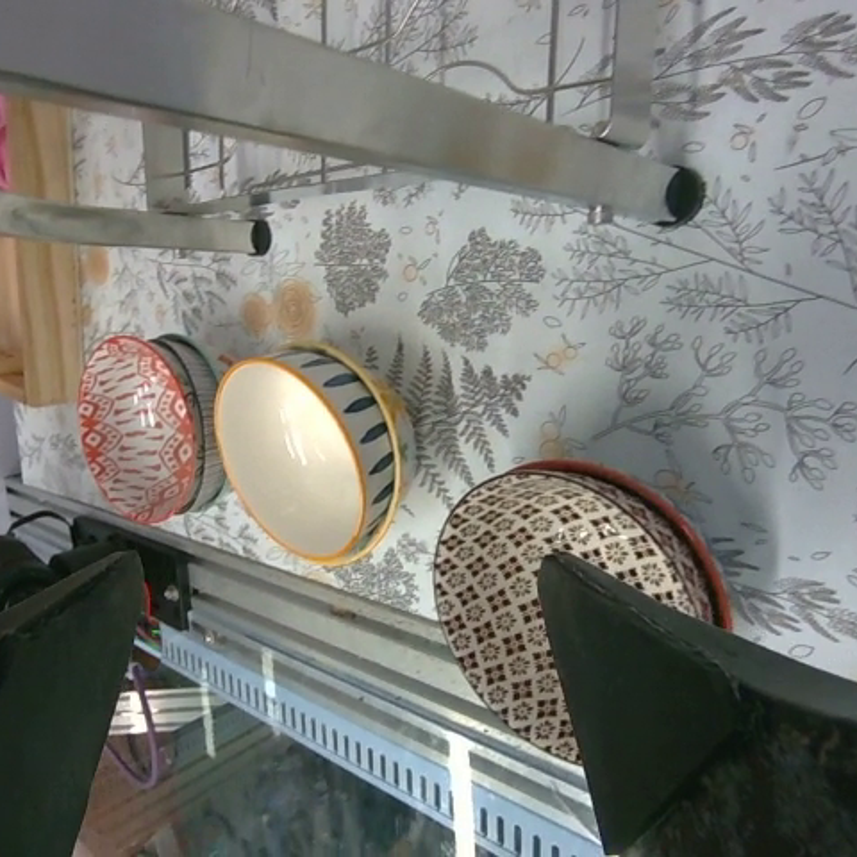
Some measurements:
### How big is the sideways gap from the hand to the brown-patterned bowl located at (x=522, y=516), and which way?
right by 7.0 cm

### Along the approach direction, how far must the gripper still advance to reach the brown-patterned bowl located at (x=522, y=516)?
roughly 6.9 cm

